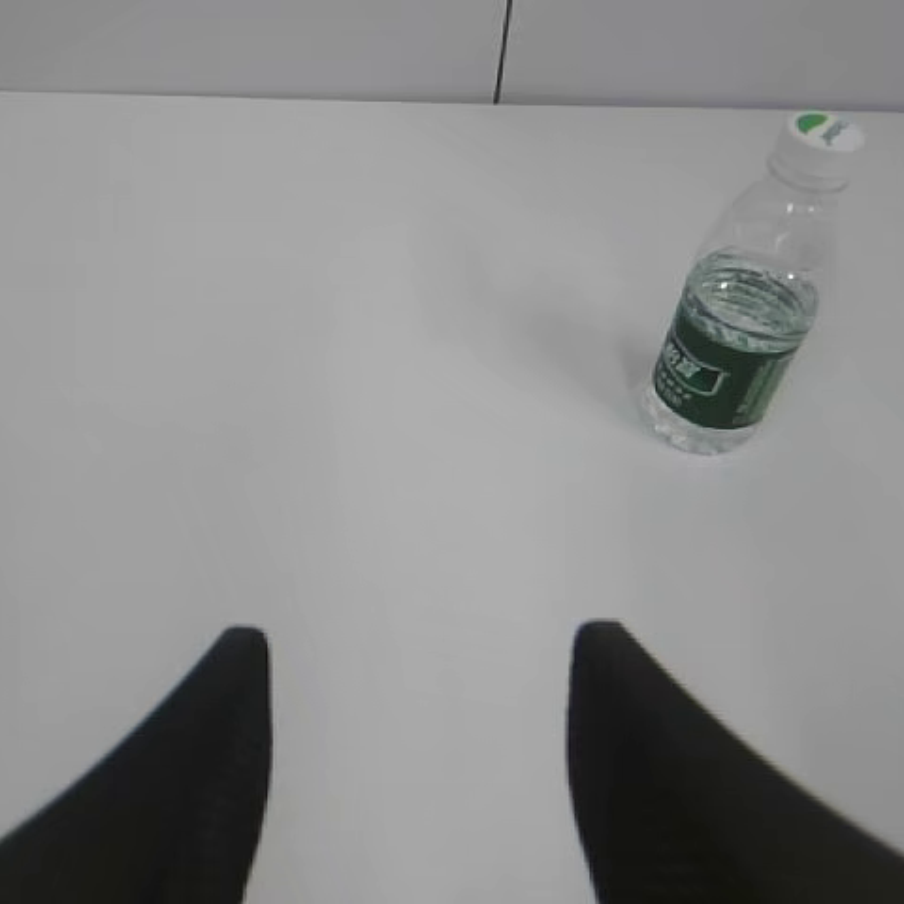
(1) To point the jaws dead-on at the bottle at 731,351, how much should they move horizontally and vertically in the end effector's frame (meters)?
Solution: It's 0.150 m right and 0.052 m down in the gripper's frame.
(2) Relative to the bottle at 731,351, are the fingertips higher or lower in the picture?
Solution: In the picture, the fingertips appear lower than the bottle at 731,351.
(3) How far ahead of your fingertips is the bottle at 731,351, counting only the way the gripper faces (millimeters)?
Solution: 316 mm in the pointing direction.
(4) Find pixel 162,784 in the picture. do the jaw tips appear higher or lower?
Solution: The jaw tips are higher in the picture.
